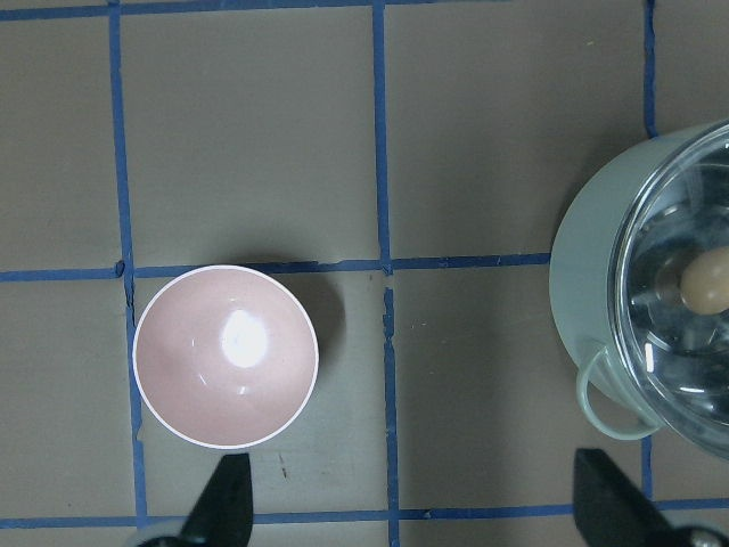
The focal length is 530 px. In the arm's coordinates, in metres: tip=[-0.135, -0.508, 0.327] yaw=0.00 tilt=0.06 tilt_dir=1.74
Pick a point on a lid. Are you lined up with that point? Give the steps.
Lid: pixel (669, 278)
Spot straight below the gripper: (384, 319)
Offset right in the picture ≈ 0.222 m
Offset up in the picture ≈ 0.040 m
Picture right, in the arm's axes = (cos(yaw), sin(yaw)) = (cos(0.00), sin(0.00)) = (1.000, 0.000)
Picture up, in the arm's axes = (-sin(yaw), cos(yaw)) = (0.000, 1.000)
Move = offset right × picture right + offset up × picture up = 0.222 × (1.000, 0.000) + 0.040 × (0.000, 1.000) = (0.222, 0.040) m
Target = tip + move = (-0.135, -0.508) + (0.222, 0.040) = (0.087, -0.468) m
Length of the move = √(0.222² + 0.040²) = 0.226 m
Lined up (within 0.02 m)? 0.226 ≥ 0.02, so no
